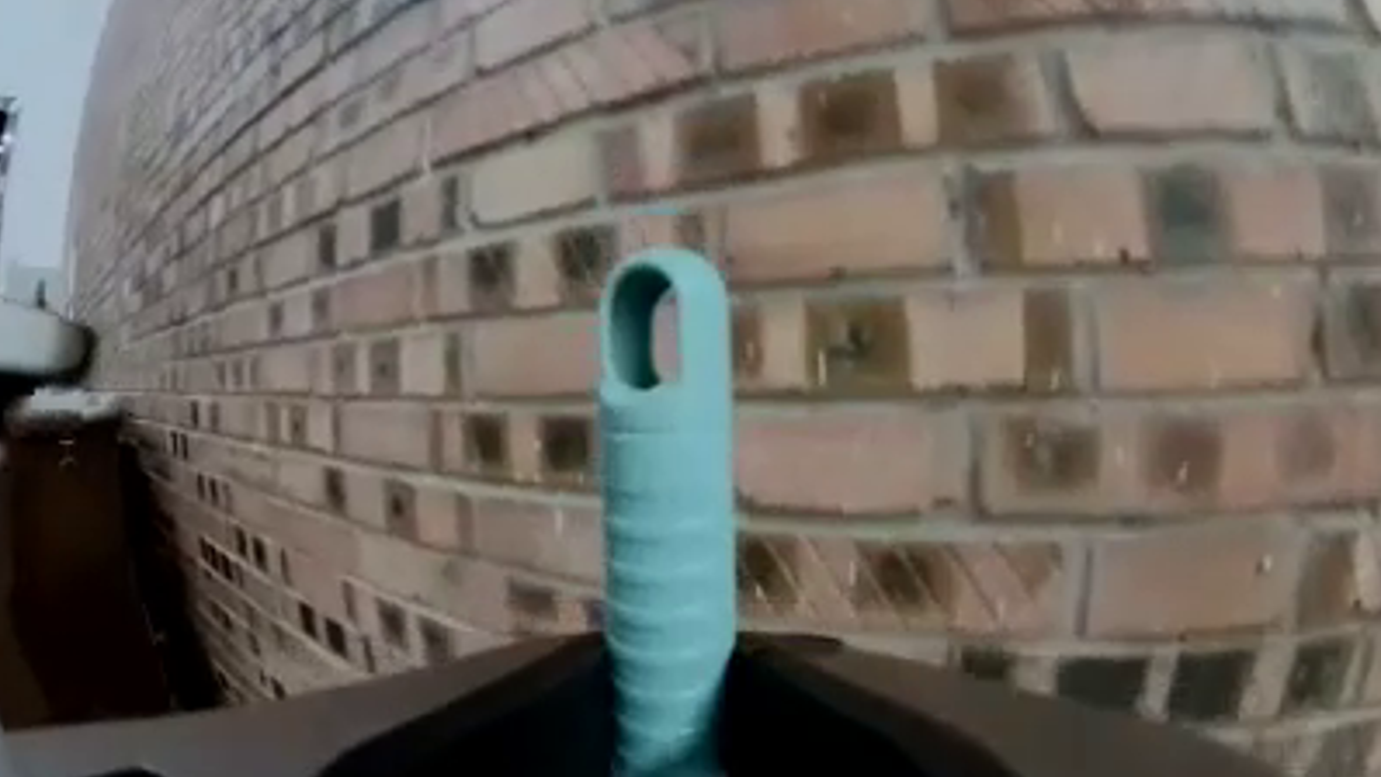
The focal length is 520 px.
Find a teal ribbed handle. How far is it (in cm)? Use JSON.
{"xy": [664, 435], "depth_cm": 8.9}
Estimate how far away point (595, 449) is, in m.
0.312
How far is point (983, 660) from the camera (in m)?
0.219
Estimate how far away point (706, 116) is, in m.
0.272
